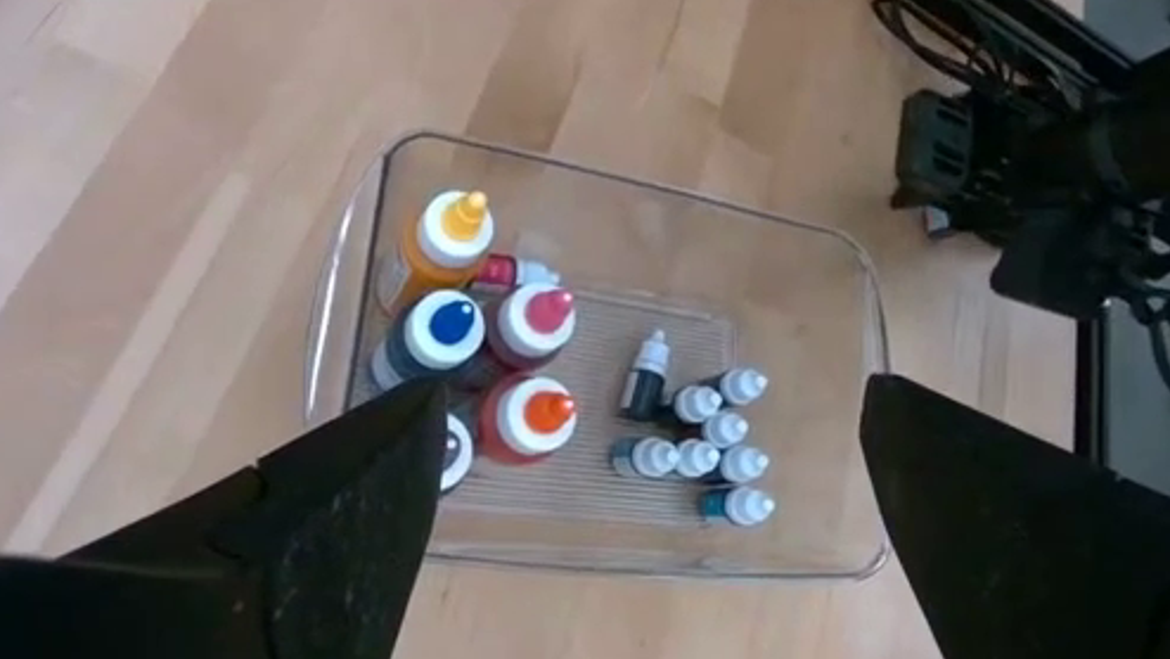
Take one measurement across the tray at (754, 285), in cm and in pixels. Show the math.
Physical size ~ 21.6 cm
Edges: (588, 569), (618, 177)
Apparent size = sqrt((618 - 588)**2 + (569 - 177)**2) = 393 px
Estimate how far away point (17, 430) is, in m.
0.303
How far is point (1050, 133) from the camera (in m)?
0.428
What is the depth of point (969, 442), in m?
0.079
